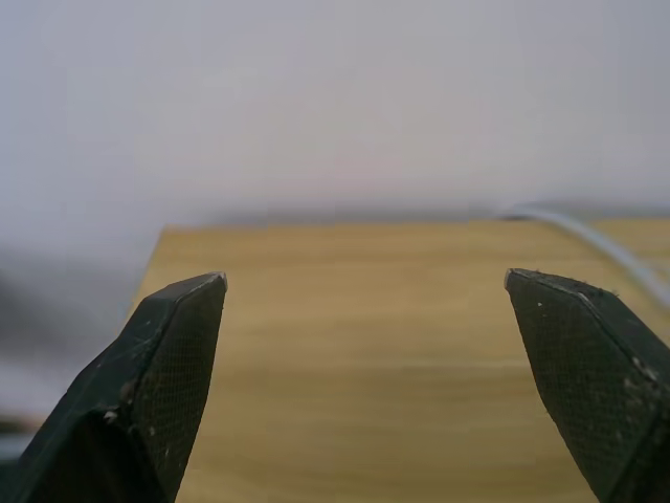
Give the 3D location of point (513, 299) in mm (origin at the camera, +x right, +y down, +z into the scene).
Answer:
(45, 12, 102)

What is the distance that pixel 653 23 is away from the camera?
0.200m

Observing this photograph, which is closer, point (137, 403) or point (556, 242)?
point (137, 403)

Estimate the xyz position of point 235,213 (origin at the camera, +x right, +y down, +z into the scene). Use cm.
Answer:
(-7.4, -2.9, 31.2)

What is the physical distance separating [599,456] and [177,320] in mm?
75

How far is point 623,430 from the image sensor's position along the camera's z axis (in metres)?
0.063

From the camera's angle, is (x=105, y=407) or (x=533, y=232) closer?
(x=105, y=407)

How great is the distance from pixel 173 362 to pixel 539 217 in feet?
0.956

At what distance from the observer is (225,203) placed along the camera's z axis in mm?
306

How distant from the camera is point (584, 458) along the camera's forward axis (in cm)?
7.2

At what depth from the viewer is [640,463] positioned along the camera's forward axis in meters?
0.060

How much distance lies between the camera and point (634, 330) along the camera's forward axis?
0.219 ft

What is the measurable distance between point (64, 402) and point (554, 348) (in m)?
0.086

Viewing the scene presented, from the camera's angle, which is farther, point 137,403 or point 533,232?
point 533,232

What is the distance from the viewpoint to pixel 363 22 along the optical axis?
0.681ft

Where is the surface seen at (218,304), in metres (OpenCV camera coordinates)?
(-0.026, 0.012, 0.094)

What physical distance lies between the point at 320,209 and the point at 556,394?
23.6 cm

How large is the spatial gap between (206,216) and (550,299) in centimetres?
27.4

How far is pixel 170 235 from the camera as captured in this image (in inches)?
12.99

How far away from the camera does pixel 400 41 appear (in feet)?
0.701

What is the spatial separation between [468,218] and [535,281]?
0.731ft
